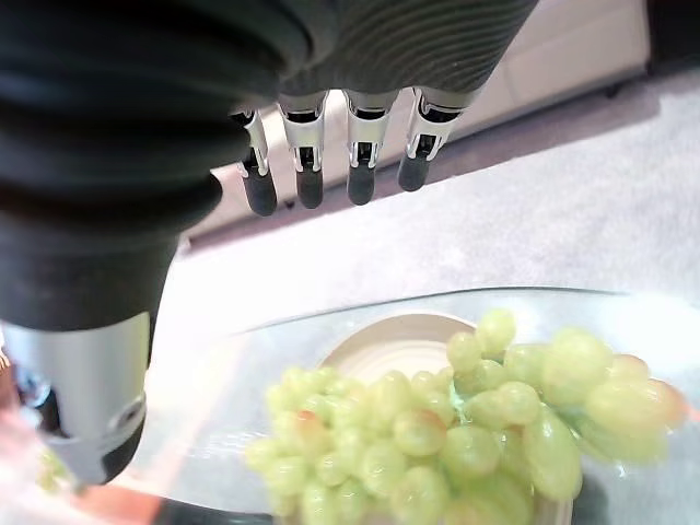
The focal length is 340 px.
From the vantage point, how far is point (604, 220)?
76.8 cm

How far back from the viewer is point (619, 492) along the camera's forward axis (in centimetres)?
19.8

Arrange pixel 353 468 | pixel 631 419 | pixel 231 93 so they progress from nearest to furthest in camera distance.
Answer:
pixel 231 93 → pixel 631 419 → pixel 353 468

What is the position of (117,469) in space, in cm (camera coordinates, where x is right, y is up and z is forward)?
(-6.0, -5.2, 9.7)

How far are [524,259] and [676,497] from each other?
707mm

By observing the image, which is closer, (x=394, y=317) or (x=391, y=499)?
(x=391, y=499)

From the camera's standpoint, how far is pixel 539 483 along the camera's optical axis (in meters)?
0.152

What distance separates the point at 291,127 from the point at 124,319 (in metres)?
0.118

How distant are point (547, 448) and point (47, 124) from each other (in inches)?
7.63

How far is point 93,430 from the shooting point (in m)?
0.081

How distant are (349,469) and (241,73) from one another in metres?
0.177

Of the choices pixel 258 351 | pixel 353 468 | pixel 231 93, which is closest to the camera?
pixel 231 93

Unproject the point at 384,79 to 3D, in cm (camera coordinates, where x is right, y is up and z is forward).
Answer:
(1.2, 4.5, 7.7)

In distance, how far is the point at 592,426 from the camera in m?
0.156

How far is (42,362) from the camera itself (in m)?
0.065

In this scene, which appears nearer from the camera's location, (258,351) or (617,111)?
(258,351)

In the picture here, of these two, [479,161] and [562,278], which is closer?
[562,278]

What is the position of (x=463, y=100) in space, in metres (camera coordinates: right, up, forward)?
(0.036, 0.050, 0.096)

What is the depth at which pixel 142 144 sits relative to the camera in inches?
2.10

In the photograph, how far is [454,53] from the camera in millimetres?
72

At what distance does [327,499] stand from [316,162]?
0.175 m

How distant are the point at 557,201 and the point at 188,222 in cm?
101.6

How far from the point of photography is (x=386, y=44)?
67 millimetres
